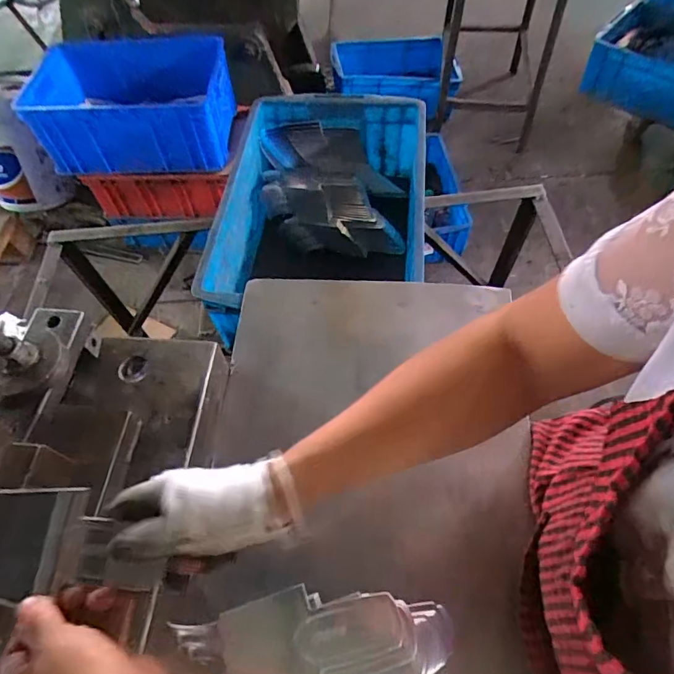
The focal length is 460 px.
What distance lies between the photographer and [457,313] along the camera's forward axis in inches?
22.50

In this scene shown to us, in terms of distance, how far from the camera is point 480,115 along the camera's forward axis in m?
1.625

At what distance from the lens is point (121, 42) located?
1.379m

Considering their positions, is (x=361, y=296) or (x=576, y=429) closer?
(x=576, y=429)

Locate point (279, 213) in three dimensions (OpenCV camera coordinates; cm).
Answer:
(-10.0, -21.6, 79.8)

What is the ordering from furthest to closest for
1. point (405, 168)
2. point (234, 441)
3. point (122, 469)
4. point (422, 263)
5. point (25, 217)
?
point (25, 217) > point (405, 168) > point (422, 263) > point (234, 441) > point (122, 469)

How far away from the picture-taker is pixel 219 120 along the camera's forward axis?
4.036ft

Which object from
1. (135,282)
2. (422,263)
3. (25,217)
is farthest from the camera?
(25,217)

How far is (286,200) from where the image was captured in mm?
795

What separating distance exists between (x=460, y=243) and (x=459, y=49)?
947 mm

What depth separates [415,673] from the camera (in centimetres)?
35.0

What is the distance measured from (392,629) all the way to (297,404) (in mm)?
261

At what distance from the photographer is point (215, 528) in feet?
0.919

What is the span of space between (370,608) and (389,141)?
0.768m

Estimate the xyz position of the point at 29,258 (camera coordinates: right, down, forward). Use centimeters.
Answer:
(-111.2, -28.3, 164.7)

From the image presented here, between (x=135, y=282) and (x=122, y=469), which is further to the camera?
(x=135, y=282)

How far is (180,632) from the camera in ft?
1.126

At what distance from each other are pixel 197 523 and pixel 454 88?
1.872 metres

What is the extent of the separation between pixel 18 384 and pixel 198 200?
1.121m

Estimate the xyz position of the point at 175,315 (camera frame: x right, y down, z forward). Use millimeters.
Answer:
(-504, -67, 1426)

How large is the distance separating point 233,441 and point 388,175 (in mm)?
625

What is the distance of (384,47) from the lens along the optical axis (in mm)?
1865

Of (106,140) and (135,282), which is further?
(135,282)
